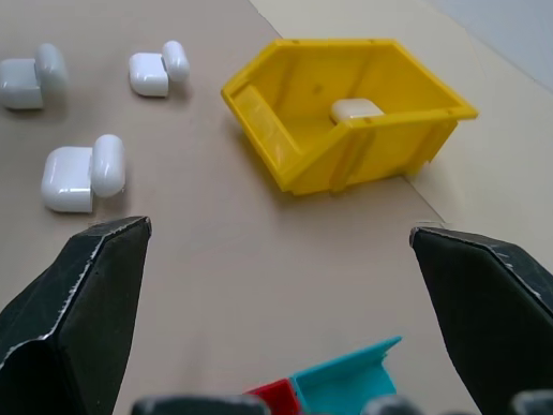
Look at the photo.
<question>I'd like to know which is nearer the camera: the spot at <167, 134> or the spot at <333, 397>.</question>
<answer>spot at <333, 397></answer>
<question>Q: distance between the spot at <253, 226> and the spot at <167, 134>? Report lengths in cm. Number only.</question>
<answer>10.9</answer>
<question>Can you tell me which is farther away, the spot at <400, 122> or the spot at <285, 99>?</question>
<answer>spot at <285, 99></answer>
